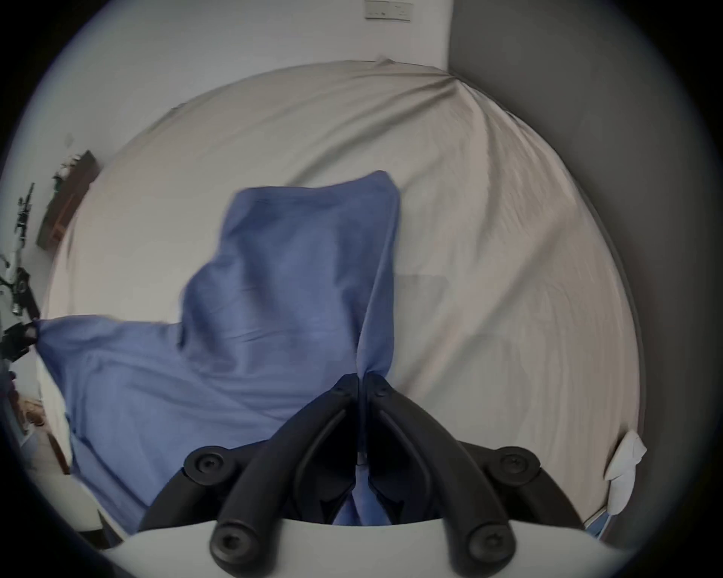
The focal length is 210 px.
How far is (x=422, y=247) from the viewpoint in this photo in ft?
0.560

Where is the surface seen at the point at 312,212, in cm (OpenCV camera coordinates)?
(-4.4, -6.9, 18.0)

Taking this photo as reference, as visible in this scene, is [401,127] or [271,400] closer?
[271,400]

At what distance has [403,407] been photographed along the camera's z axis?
0.245ft

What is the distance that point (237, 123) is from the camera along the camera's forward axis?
0.300m

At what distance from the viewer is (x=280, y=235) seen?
0.174m

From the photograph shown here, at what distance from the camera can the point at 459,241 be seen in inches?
6.84

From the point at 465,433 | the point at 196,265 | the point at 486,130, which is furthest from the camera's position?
the point at 486,130

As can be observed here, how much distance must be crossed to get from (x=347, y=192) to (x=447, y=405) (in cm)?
19.6

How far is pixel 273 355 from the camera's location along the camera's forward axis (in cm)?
14.0

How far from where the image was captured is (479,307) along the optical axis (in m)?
0.149

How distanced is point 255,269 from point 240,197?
95 mm

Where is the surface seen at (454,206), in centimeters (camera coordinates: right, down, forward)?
(9.3, -8.4, 19.1)

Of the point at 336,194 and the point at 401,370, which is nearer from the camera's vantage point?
the point at 401,370

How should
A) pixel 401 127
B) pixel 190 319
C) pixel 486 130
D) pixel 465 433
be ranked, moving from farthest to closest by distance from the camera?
pixel 486 130
pixel 401 127
pixel 190 319
pixel 465 433

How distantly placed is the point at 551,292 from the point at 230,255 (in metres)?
0.299

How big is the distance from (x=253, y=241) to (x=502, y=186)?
28.9 centimetres

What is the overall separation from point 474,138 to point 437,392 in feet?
1.202

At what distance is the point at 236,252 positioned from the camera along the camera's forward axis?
162 mm

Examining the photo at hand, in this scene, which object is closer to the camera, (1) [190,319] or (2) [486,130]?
(1) [190,319]

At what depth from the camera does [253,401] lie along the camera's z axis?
127 mm

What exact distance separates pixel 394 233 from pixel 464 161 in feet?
0.547

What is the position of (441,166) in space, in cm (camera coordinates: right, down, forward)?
(9.6, -14.8, 21.9)
